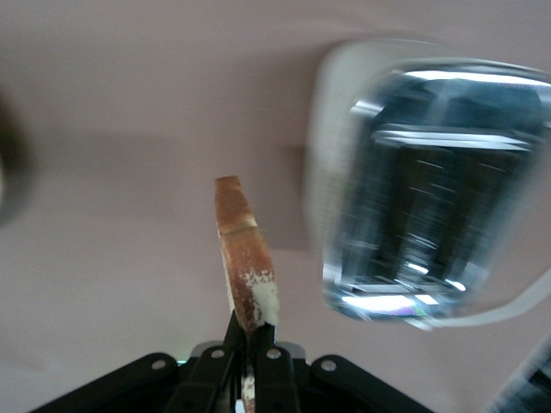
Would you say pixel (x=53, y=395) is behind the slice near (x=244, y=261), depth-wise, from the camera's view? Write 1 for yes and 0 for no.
1
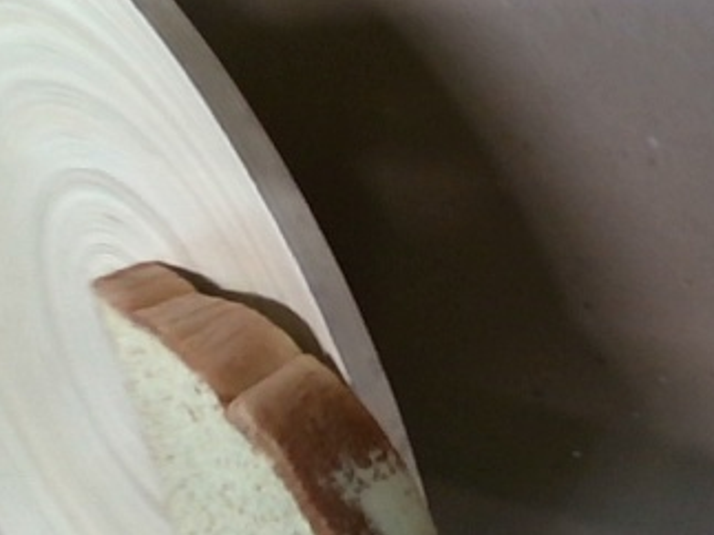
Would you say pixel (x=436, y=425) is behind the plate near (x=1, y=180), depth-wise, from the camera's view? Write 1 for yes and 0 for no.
0
